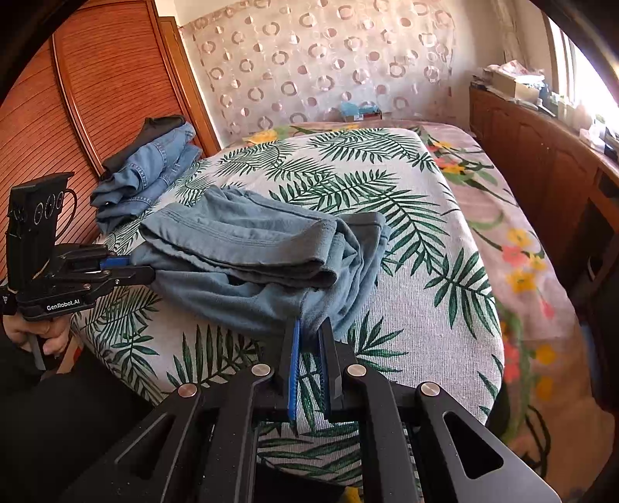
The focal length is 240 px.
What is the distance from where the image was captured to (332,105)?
1720 mm

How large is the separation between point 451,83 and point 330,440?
2.25 meters

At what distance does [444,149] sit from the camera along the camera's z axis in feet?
2.77

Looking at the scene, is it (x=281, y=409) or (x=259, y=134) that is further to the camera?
(x=259, y=134)

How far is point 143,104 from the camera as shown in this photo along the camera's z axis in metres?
0.80

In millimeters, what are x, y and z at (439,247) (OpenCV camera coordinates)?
(105, -15, 171)

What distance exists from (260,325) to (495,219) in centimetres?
70.4

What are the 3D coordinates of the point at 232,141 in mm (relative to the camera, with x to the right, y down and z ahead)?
(-761, -1276, 2143)

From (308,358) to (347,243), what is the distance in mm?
80

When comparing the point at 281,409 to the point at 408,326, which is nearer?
the point at 281,409

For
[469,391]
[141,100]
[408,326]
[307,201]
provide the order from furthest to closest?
1. [141,100]
2. [307,201]
3. [408,326]
4. [469,391]

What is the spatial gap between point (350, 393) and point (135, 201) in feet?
1.60

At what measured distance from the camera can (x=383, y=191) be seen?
0.24 metres

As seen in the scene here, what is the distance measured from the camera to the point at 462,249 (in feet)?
0.53

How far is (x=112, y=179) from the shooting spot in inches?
12.91

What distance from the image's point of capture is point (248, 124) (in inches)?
77.94

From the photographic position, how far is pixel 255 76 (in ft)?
5.23
